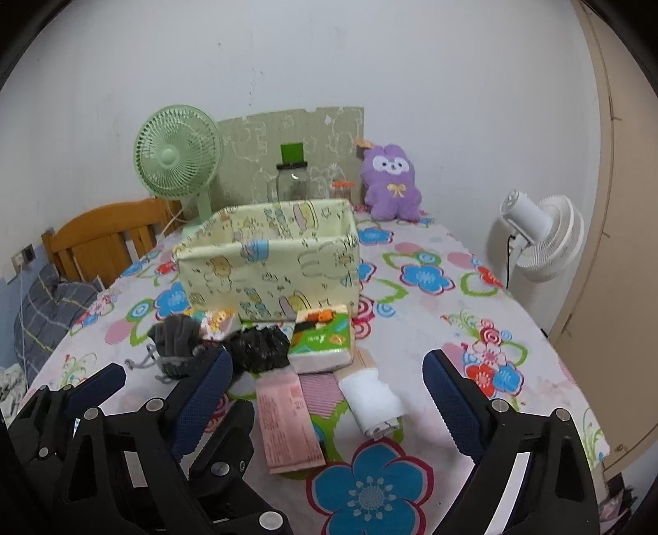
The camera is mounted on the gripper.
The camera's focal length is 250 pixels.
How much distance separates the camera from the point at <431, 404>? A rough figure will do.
7 in
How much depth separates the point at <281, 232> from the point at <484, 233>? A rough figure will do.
14 in
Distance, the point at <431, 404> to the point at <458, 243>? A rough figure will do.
14 in
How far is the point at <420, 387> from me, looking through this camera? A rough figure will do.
8 in
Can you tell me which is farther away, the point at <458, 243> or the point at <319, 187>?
the point at <319, 187>
